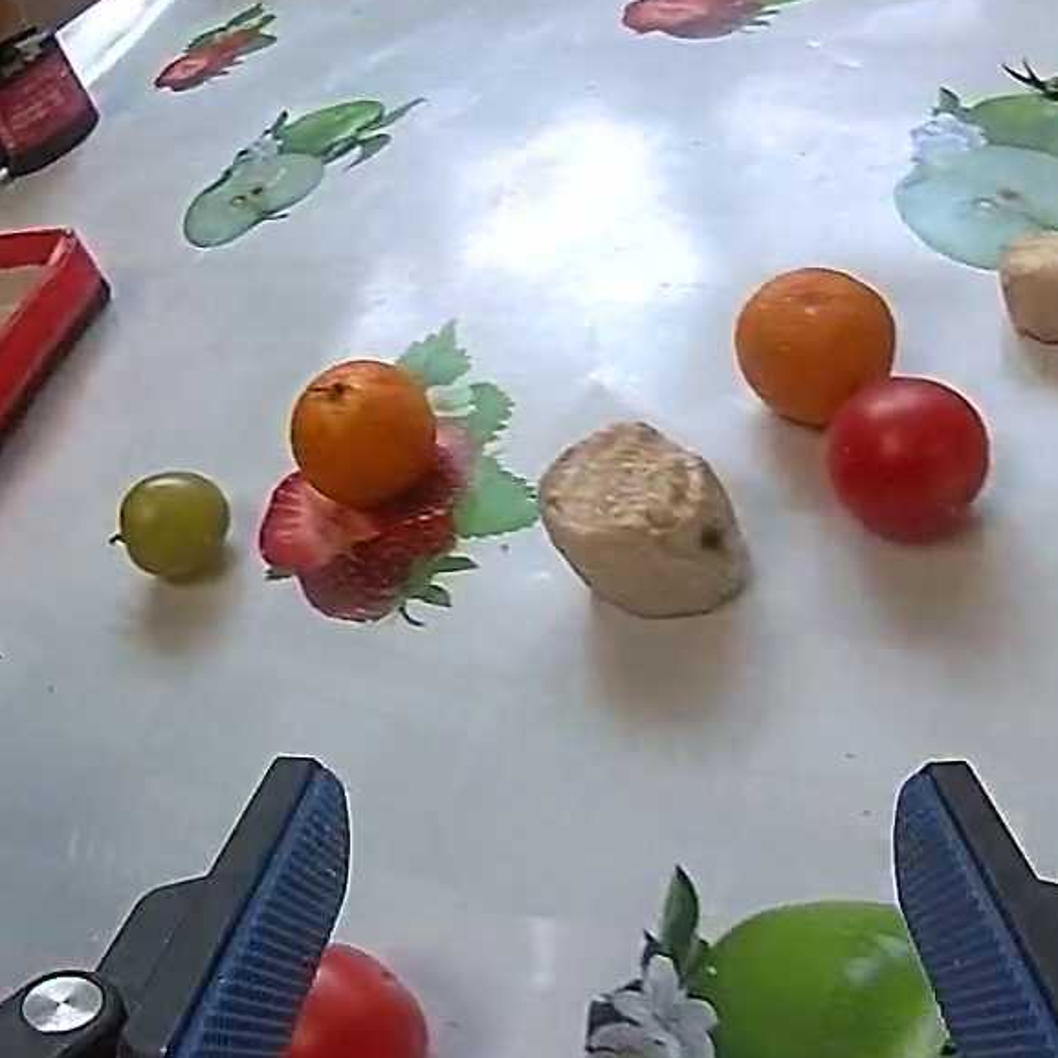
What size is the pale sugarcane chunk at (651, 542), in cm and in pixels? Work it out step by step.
Physical size ≈ 4.1 cm
Endpoints: (596, 432), (687, 614)
Size in pixels = √((687 − 596)² + (614 − 432)²) = 203 px
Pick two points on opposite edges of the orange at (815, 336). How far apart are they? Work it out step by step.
Physical size ≈ 3.4 cm
Endpoints: (752, 389), (872, 290)
Size in pixels = √((872 − 752)² + (389 − 290)²) = 156 px
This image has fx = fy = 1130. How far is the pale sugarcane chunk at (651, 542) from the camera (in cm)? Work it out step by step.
Depth = focal length × physical size ÷ size in pixels = 1130 × 4.1 ÷ 203 = 22.8 cm
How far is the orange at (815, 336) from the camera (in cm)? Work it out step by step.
Depth = focal length × physical size ÷ size in pixels = 1130 × 3.4 ÷ 156 = 24.6 cm
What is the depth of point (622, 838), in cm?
19.8
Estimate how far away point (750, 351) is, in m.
0.246
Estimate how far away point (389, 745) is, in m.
0.224
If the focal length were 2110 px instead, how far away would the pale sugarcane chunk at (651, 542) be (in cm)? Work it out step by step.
Depth = focal length × physical size ÷ size in pixels = 2110 × 4.1 ÷ 203 = 42.6 cm
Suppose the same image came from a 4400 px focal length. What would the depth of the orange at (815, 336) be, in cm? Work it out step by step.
Depth = focal length × physical size ÷ size in pixels = 4400 × 3.4 ÷ 156 = 95.9 cm
